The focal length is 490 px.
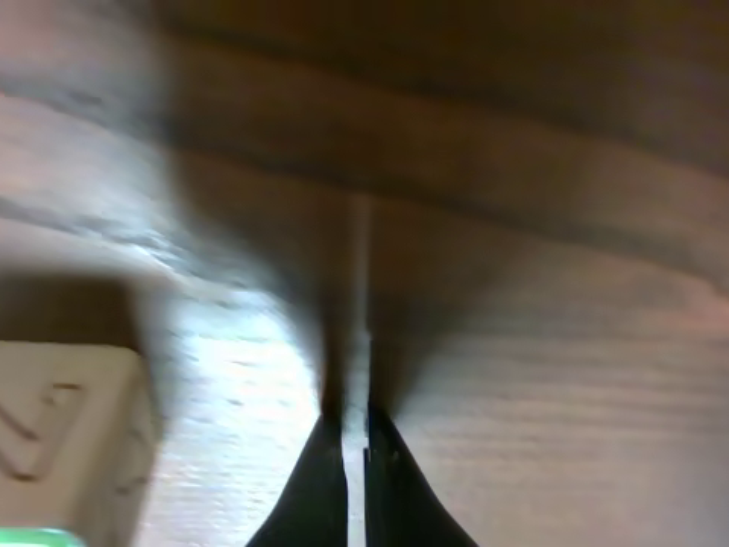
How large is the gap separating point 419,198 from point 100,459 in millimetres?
58

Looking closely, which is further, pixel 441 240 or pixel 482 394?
pixel 482 394

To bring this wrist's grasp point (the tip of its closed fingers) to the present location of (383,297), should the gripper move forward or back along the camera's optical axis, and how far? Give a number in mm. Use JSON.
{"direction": "back", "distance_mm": 17}

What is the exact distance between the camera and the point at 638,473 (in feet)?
0.369

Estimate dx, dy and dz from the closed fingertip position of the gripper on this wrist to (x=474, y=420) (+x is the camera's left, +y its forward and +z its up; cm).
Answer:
(-2.6, 0.3, 0.6)

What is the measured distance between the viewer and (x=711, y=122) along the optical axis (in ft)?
0.210

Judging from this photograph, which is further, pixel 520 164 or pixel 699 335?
pixel 699 335

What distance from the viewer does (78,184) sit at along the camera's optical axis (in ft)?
0.206

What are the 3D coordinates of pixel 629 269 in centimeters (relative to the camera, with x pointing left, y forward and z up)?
(-4.1, 7.7, 0.1)

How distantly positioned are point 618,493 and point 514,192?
8.8 centimetres

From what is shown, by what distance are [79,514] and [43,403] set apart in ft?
0.061

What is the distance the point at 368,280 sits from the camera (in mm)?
75

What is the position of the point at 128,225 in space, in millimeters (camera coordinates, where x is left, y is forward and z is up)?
(33, 67, 7)

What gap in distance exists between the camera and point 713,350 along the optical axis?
0.090 meters

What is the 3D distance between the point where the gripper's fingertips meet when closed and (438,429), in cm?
2.0

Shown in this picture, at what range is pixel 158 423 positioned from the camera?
0.092m

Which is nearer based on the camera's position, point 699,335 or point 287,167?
point 287,167

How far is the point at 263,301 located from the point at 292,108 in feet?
0.101

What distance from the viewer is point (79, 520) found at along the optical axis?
0.061 metres

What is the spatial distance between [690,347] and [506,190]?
0.049 meters

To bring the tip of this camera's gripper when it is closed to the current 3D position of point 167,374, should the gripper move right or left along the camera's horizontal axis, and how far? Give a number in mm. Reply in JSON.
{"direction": "left", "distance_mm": 30}

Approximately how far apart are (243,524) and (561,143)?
0.356 ft

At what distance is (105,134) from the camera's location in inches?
2.33

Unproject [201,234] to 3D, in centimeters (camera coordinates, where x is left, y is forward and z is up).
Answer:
(2.3, 6.9, 0.5)

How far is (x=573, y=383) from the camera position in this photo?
0.304ft
